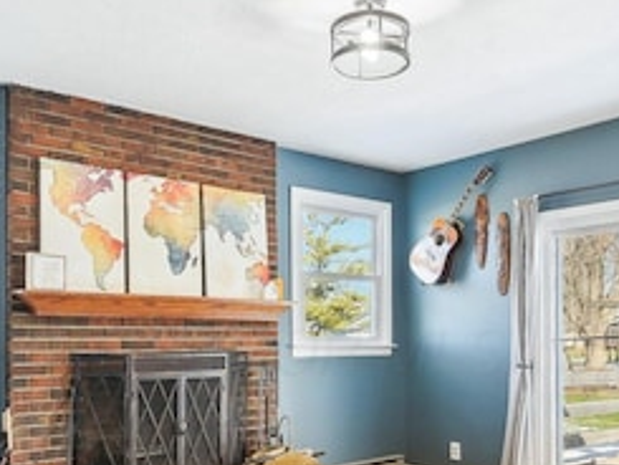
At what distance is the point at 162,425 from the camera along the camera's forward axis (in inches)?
156

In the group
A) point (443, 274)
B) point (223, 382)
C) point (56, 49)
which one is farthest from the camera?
point (443, 274)

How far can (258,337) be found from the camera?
15.0ft

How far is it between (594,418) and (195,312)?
2.69 metres

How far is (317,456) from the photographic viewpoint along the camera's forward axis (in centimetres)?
436

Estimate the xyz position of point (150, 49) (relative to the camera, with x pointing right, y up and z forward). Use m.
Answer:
(-0.73, 0.82, 3.44)

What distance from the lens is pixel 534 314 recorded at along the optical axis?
4.52 meters

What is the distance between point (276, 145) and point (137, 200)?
1181 millimetres

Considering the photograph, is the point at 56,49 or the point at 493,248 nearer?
the point at 56,49

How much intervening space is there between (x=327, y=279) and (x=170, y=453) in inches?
73.4

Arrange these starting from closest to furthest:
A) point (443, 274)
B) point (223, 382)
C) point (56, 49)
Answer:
point (56, 49) → point (223, 382) → point (443, 274)

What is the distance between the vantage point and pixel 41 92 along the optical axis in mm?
4000

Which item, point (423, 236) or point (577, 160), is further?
point (423, 236)

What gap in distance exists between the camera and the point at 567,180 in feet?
14.9

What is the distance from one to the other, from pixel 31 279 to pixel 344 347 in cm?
232

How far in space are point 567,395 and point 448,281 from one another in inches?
49.9

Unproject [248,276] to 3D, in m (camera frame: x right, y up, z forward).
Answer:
(-0.39, -0.33, 4.57)

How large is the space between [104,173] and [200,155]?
0.66m

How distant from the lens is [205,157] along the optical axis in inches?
180

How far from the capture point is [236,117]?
4.41 m

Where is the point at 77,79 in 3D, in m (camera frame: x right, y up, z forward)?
(-1.20, 0.75, 3.85)

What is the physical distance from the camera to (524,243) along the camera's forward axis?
4.66 meters
